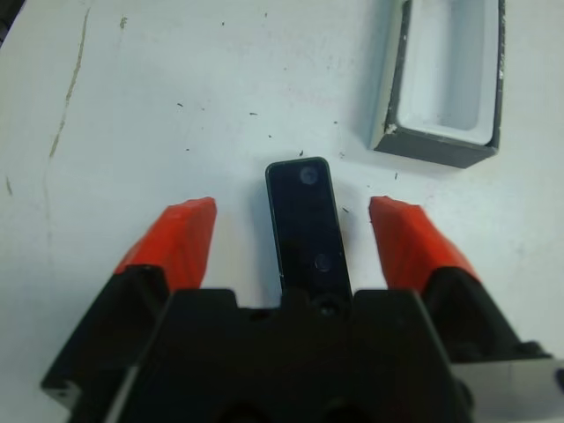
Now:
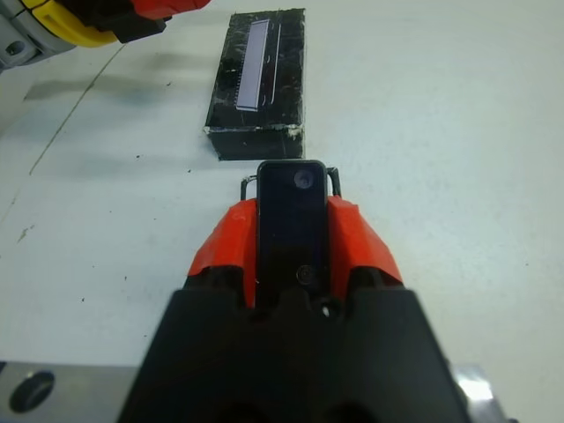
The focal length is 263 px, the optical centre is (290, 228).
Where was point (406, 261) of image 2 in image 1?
[531, 77]
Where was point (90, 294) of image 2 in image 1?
[230, 24]
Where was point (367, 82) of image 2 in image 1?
out of view
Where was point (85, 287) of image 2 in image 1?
[224, 16]
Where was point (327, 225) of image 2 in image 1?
moved
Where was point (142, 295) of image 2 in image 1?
[283, 38]
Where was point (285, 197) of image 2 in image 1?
moved
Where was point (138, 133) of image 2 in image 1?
out of view
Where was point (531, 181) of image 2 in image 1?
out of view
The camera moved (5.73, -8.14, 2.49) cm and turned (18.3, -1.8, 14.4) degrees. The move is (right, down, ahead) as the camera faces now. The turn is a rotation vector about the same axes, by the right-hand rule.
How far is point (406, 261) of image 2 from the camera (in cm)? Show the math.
In image 1: (531, 77)
Lens distortion: too large to triangulate
Depth ≈ 13.2 cm
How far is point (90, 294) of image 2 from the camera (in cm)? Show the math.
In image 1: (230, 24)
Lens distortion: small
With the camera's turn undone = (230, 24) rotated by (-18.3, 1.8, -14.4) degrees = (216, 151)
Parallax in y = 151 - 294 = -143 px
Pixels from centre = 151 - 228 = -77 px
Depth = (focal length × move down - pixels from centre × move ahead) / parallax = (263 × (-8.14) - (-77) × 2.49) / (-143) = (-2140.82 - (-191.73)) / (-143) = -1949.09 / (-143) = 13.6 cm
